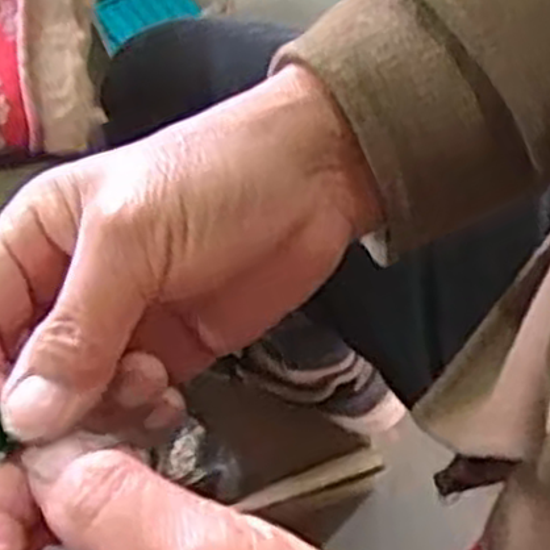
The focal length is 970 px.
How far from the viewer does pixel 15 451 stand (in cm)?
24.4

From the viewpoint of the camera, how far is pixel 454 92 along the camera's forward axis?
0.928 feet

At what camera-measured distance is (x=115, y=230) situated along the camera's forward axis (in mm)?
249

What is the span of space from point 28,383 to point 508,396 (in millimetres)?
210

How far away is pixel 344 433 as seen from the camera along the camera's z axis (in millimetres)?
839

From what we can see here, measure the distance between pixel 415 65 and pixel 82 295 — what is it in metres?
0.12

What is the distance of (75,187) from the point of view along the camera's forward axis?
273 millimetres

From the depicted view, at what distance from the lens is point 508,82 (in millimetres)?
287

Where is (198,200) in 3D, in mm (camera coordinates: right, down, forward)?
(-20, -20, 251)

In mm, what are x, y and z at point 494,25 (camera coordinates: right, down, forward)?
(65, -74, 283)

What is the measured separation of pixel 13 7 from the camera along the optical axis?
1.331 ft

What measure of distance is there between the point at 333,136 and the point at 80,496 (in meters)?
0.12

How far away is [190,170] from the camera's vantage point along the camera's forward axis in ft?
0.84

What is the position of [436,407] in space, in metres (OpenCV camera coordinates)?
(0.072, 0.058, 0.443)

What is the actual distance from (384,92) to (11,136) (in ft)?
0.57

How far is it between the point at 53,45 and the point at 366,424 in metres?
0.52

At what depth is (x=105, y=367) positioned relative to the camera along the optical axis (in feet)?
0.82
